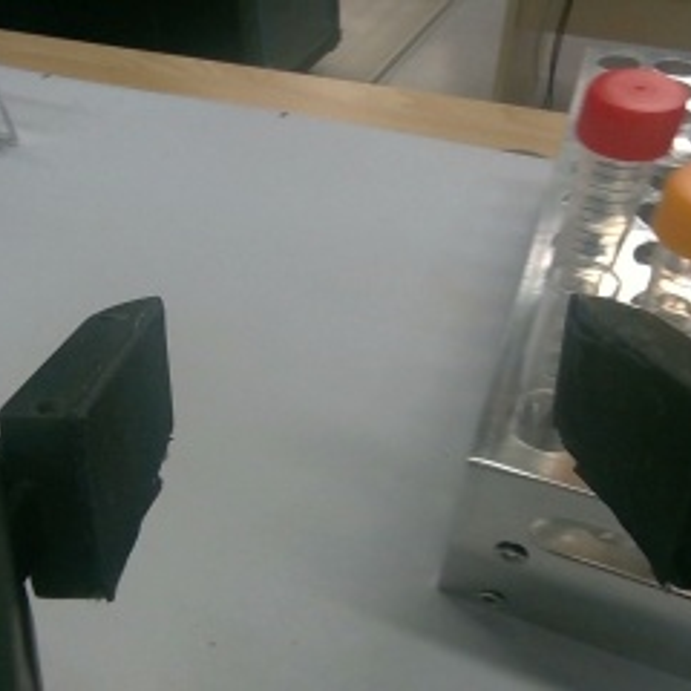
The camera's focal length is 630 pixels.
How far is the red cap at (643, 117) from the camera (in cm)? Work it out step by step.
Real size ≈ 1.9 cm
Opposite edges: (586, 101), (678, 127)
Size in pixels = √((678 − 586)² + (127 − 101)²) = 96 px
Depth = focal length × real size / size in pixels = 630 × 1.9 / 96 = 12.5 cm
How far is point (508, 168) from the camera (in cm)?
35.4
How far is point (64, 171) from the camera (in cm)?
37.3
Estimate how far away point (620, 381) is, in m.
0.085
